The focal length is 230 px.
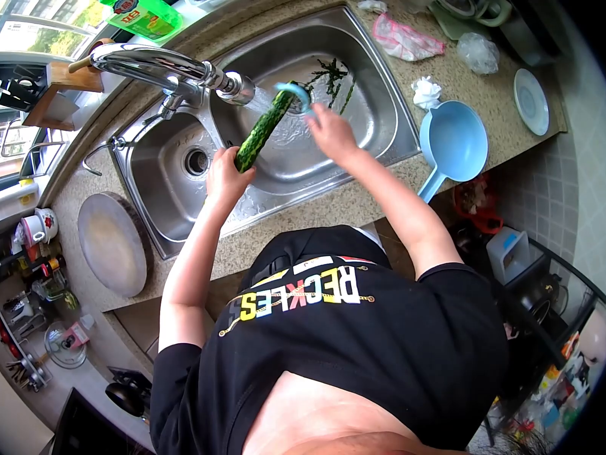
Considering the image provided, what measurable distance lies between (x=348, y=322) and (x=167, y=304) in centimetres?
29.1

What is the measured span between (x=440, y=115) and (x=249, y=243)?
52.7 cm

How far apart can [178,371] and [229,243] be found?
0.399 metres

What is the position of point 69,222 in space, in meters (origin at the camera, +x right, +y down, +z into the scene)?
(-0.953, -0.016, 0.599)

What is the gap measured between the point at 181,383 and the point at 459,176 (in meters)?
0.575

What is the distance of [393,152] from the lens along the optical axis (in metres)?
0.508

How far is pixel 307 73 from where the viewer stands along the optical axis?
0.603 meters

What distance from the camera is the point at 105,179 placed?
1.759 feet

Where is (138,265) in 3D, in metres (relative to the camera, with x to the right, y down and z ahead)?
(-0.487, 0.120, 0.568)

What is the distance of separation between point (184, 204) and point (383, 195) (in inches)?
25.40

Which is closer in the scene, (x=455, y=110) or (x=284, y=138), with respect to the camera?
(x=455, y=110)

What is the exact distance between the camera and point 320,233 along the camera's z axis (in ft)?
1.406

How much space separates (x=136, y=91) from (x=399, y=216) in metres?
0.697

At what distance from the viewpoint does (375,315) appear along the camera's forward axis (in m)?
0.188

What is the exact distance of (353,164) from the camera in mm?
388

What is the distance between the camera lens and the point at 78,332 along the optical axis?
78.3cm

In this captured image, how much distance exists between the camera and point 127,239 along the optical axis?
1.780 ft

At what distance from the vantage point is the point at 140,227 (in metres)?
0.553

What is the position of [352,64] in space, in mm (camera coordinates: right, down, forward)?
(166, -492, 576)

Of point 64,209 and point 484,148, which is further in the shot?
point 64,209
